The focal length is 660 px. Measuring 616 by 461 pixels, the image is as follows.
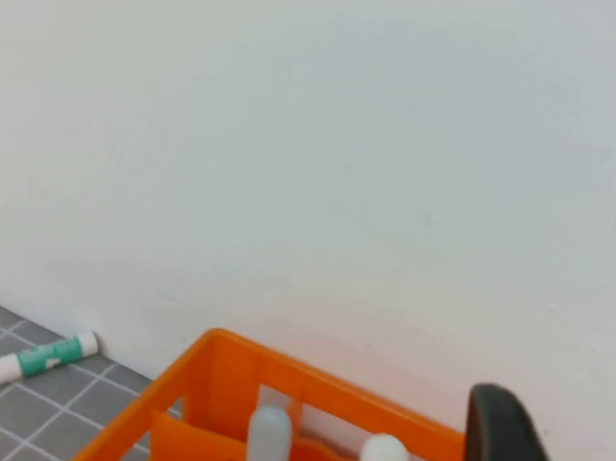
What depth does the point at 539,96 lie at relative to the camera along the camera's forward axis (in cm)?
32.1

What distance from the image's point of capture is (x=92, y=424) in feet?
1.673

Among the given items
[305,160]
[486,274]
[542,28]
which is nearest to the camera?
[542,28]

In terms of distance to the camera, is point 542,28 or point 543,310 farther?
point 543,310

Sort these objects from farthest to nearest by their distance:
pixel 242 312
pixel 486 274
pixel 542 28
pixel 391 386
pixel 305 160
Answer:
pixel 242 312 → pixel 391 386 → pixel 305 160 → pixel 486 274 → pixel 542 28

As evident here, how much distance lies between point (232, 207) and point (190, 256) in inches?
2.80

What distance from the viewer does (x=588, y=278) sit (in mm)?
347

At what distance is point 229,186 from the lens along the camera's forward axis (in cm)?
45.6

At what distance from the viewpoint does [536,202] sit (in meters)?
0.343

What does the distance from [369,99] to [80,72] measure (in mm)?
221

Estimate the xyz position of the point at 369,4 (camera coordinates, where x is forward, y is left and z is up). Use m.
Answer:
(0.341, -0.031, 0.114)

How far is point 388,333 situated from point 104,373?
258 mm

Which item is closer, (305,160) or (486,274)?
(486,274)

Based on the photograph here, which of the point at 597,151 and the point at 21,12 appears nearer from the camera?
the point at 597,151

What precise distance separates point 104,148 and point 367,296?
0.225 meters

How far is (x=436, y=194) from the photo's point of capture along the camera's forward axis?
378mm

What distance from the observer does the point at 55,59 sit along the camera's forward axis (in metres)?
0.474

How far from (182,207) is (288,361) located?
137 millimetres

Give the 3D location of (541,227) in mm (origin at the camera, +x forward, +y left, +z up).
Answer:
(348, -122, 1)

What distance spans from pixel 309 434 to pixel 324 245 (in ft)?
0.550

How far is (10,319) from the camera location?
0.591 metres

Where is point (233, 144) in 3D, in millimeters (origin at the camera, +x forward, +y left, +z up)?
(436, 49, 56)

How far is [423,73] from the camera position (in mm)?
344
